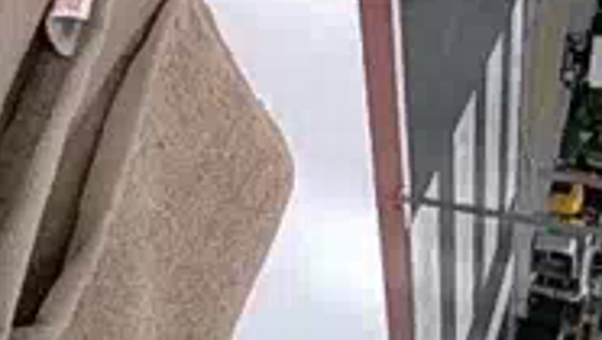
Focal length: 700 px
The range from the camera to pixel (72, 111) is 20.5 centimetres.
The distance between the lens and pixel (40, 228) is 21.9 centimetres.
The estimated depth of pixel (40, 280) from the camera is 22.0 centimetres.
